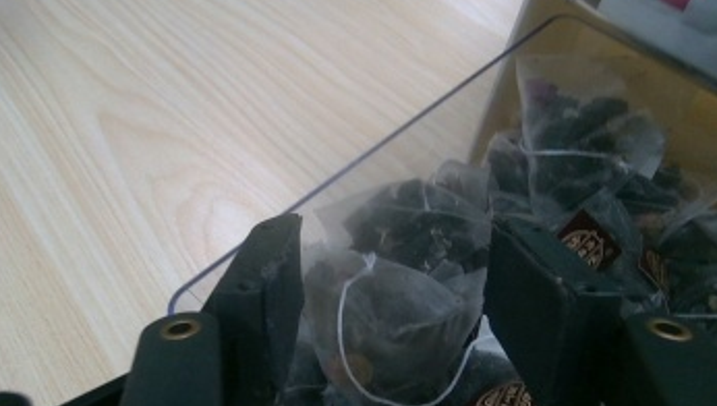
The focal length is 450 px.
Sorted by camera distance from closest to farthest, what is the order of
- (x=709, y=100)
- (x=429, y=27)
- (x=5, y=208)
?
1. (x=709, y=100)
2. (x=5, y=208)
3. (x=429, y=27)

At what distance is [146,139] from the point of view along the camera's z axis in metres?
0.226

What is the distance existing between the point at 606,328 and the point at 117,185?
20.7cm

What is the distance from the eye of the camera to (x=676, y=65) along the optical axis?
0.107m

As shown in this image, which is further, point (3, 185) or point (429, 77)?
point (429, 77)

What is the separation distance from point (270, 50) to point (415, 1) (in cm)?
11.5

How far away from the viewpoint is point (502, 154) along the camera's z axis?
0.487 ft

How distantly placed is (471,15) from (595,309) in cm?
28.8

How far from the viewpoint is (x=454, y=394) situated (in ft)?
0.359

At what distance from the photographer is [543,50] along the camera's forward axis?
0.143 metres

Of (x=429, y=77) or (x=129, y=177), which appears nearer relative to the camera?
(x=129, y=177)

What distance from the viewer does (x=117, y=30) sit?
0.918 feet

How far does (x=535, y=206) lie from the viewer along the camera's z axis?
0.135m

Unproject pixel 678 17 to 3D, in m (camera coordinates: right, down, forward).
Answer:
(0.071, -0.041, 0.102)

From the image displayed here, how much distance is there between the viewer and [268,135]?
0.762 feet

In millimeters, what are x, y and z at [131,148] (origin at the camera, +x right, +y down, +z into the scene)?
(-113, -27, 222)

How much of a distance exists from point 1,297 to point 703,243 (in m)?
0.247

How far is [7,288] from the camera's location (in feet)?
0.571

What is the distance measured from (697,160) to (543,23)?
62 mm

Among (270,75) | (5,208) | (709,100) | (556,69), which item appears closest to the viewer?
(709,100)

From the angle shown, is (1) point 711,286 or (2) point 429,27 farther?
(2) point 429,27

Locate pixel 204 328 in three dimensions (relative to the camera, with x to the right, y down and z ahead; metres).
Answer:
(-0.023, 0.018, 0.065)

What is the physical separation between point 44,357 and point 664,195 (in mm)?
220
